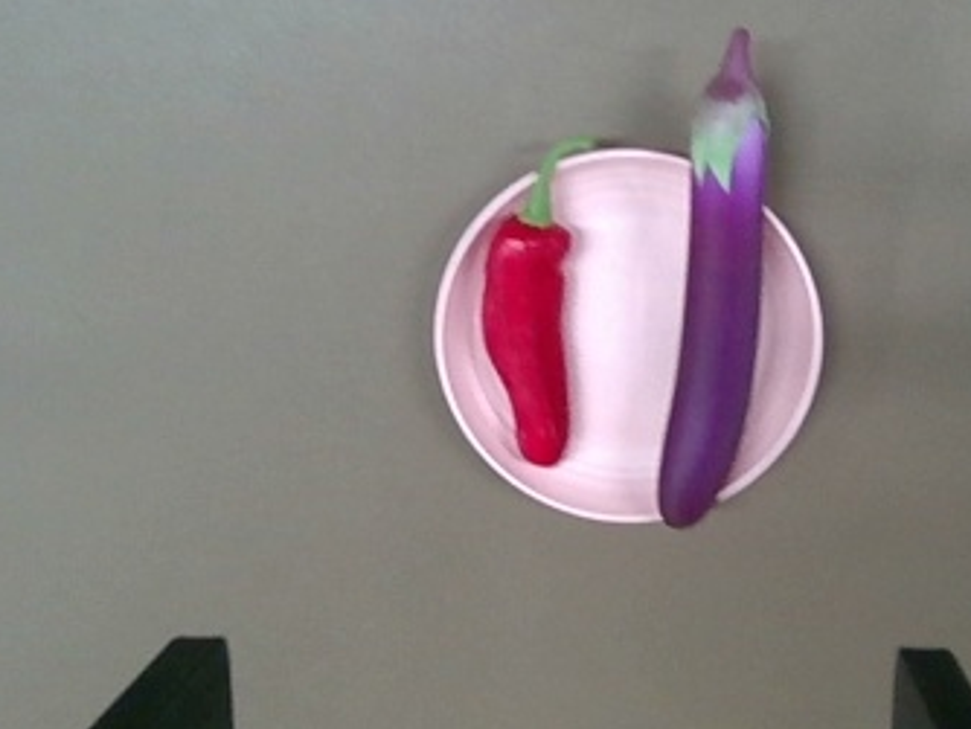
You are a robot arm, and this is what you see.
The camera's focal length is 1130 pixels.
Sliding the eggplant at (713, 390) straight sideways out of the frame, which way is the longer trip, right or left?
left
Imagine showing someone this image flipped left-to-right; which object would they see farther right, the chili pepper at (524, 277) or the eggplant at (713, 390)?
the chili pepper
